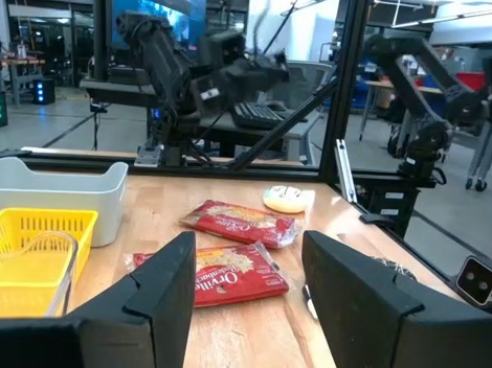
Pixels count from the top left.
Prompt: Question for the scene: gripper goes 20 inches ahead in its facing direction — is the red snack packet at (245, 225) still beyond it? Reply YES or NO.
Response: NO

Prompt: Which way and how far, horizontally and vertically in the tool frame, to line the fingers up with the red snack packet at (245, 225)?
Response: 1.3 inches right and 7.0 inches down

